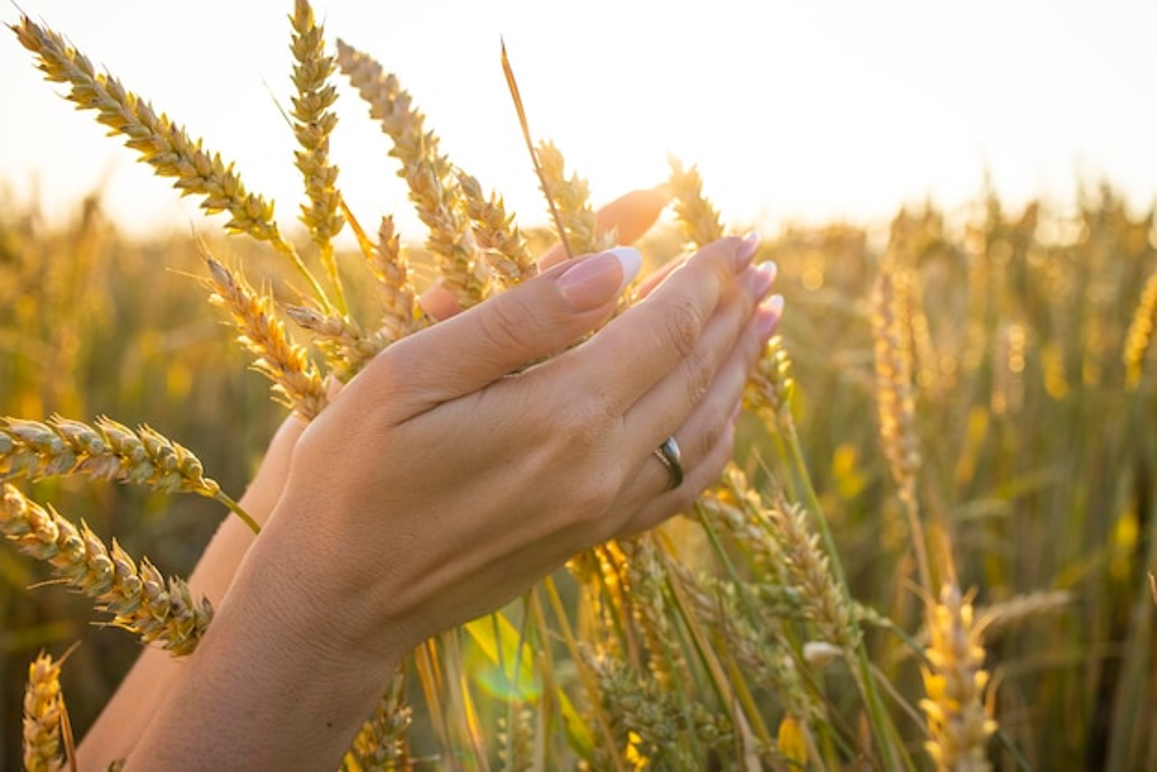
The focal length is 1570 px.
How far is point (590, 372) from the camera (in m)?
0.42
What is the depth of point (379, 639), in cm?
42.3
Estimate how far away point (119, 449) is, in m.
0.39
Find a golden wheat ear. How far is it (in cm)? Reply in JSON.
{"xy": [159, 143], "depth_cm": 39.3}
